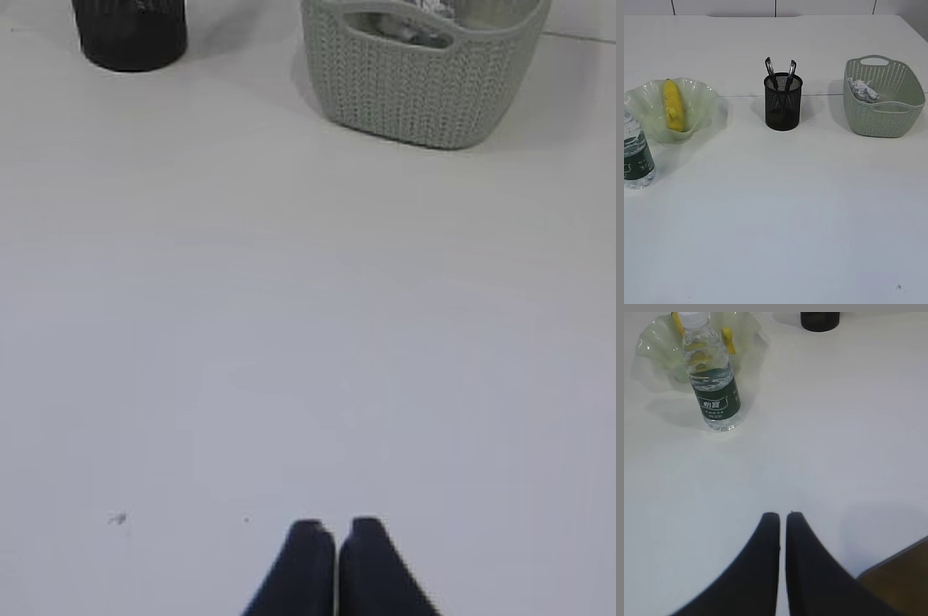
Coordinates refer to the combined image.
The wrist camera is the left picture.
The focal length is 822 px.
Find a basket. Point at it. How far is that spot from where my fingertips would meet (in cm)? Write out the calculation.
Where the fingertips would meet: pixel (331, 542), depth ≈ 12.1 cm
Basket: pixel (425, 76), depth ≈ 51.1 cm
Forward = object depth - fingertip depth = 51.1 - 12.1 = 39.0 cm
Right of the fingertips ≈ 5.4 cm
Down from the fingertips ≈ -20.7 cm
Distance = √(forward² + right² + down²) = √(39.0² + 5.4² + (-20.7)²) = 44.5 cm
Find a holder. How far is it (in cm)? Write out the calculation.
Position in the image: (131, 29)
Opposite edges: (79, 36), (187, 36)
Apparent size = 187 - 79 = 108 px
True size ≈ 7.6 cm
Distance from the camera = focal length × true size / apparent size = 822 × 7.6 / 108 = 57.8 cm
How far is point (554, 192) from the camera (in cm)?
53.6
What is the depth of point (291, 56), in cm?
62.8
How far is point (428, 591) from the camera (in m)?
0.352
